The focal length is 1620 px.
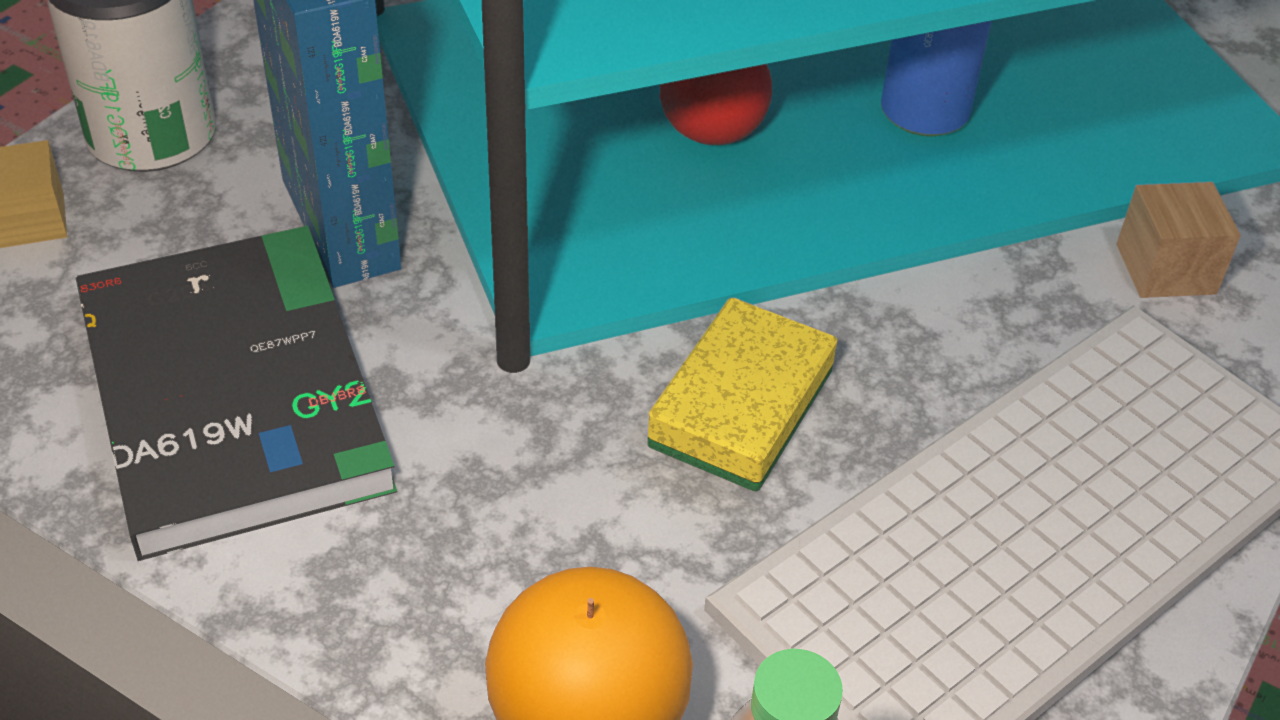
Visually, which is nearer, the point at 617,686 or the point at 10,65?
the point at 617,686

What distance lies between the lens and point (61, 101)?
2.333 metres

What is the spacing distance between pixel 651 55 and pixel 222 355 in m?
0.259

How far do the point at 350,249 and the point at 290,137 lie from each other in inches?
2.62

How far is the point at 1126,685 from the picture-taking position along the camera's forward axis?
0.709 m

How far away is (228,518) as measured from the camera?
74.1 centimetres

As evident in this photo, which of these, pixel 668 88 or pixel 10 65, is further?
pixel 10 65

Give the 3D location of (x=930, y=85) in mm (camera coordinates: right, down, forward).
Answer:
(164, -155, 920)

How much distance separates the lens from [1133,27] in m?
1.034

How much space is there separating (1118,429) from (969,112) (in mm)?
243

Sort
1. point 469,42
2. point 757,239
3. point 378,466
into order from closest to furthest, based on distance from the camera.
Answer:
1. point 378,466
2. point 757,239
3. point 469,42

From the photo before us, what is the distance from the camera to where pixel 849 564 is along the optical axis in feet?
2.388

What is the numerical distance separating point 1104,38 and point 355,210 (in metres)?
0.496

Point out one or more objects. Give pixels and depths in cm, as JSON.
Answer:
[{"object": "keyboard", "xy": [1024, 535], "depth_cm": 74.2}, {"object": "cube", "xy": [1177, 239], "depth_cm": 84.9}]

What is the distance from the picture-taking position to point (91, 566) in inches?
28.94

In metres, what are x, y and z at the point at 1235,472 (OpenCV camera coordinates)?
(0.283, 0.054, 0.773)

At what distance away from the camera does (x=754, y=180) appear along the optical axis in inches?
36.12

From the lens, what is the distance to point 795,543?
2.423ft
